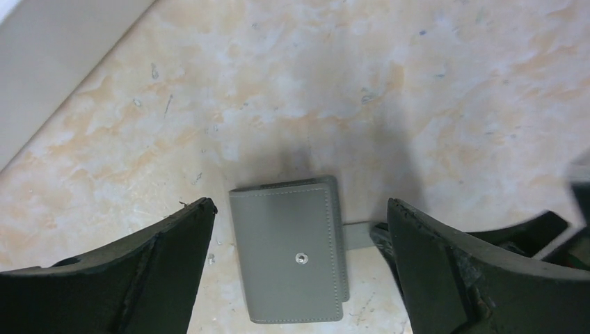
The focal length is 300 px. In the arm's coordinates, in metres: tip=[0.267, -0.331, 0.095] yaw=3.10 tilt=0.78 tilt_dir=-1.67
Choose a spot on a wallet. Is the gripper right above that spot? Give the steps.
Wallet: at (291, 236)
Going straight down, the gripper lands at: (294, 187)
Gap right in the image ≈ -0.002 m
Gap up in the image ≈ -0.036 m
Image right, in the arm's axes = (cos(yaw), sin(yaw)) = (cos(3.10), sin(3.10)) = (-0.999, 0.042)
Image up, in the arm's axes = (-sin(yaw), cos(yaw)) = (-0.042, -0.999)
Move = gap right × image right + gap up × image up = -0.002 × (-0.999, 0.042) + (-0.036) × (-0.042, -0.999) = (0.004, 0.036) m
Goal = tip + move = (0.267, -0.331) + (0.004, 0.036) = (0.271, -0.295) m
Length of the move = √(0.004² + 0.036²) = 0.036 m
Lined up (within 0.02 m)? 0.036 ≥ 0.02, so no
